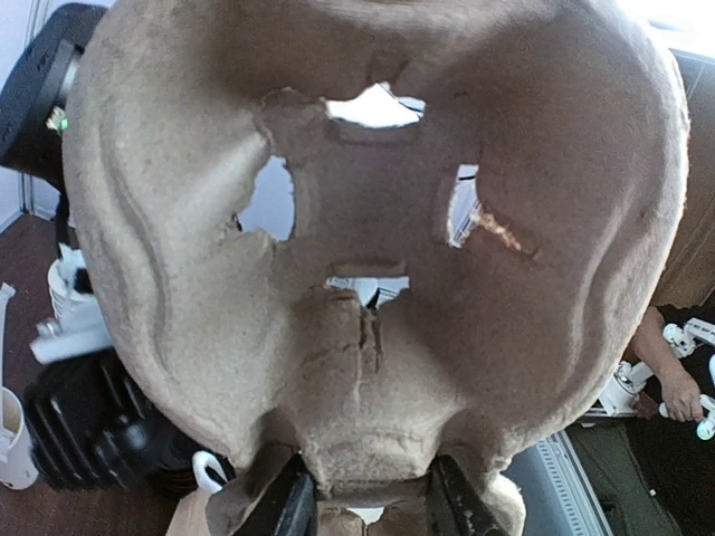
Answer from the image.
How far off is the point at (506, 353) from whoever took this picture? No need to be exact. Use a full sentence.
In this image, the depth of the point at (506, 353) is roughly 0.07 meters.

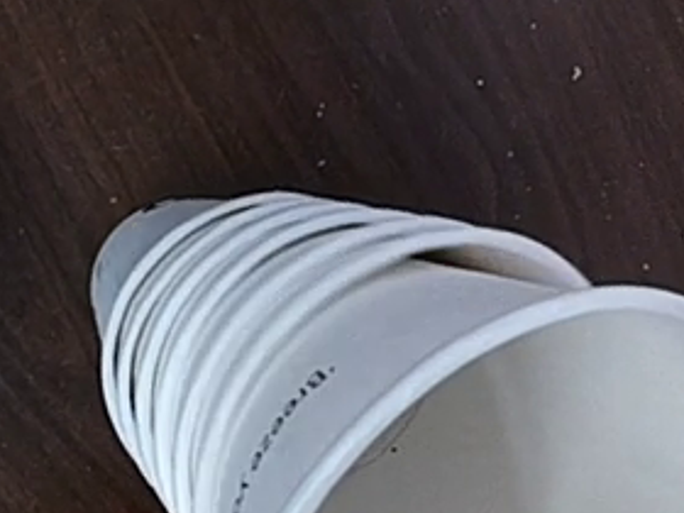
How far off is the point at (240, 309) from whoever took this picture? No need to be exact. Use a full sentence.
In this image, the depth of the point at (240, 309) is roughly 0.14 meters.

